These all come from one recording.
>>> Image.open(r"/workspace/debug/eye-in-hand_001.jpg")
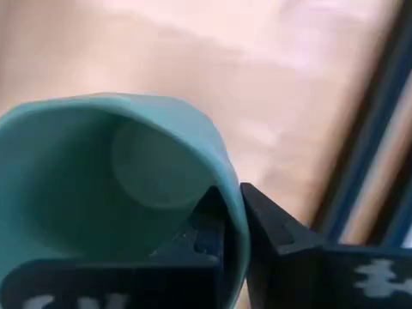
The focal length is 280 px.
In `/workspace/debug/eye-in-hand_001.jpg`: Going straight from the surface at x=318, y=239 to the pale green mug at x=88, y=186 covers 117 millimeters.
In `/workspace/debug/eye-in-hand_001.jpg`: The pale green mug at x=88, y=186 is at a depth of 143 millimeters.
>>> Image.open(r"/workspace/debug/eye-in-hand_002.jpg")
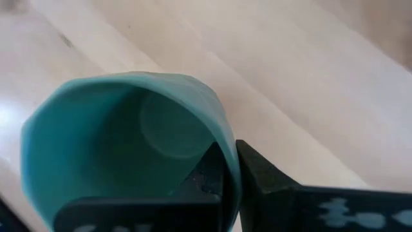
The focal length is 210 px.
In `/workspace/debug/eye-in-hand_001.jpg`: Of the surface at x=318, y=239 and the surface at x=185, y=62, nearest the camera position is the surface at x=318, y=239.
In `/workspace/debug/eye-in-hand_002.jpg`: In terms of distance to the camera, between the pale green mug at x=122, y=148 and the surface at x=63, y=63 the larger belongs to the surface at x=63, y=63.
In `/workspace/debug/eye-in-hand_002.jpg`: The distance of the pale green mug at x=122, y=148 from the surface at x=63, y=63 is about 173 millimeters.
